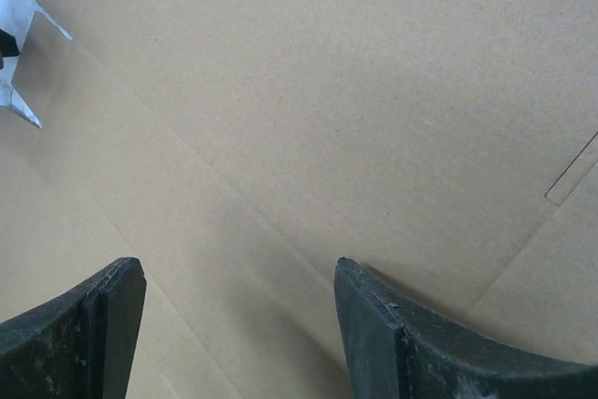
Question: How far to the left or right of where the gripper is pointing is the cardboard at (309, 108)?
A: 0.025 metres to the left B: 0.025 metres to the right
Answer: B: 0.025 metres to the right

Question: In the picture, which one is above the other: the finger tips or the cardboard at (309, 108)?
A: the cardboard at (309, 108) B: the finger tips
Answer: A: the cardboard at (309, 108)

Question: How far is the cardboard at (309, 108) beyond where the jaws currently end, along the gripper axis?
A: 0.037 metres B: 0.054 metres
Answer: B: 0.054 metres

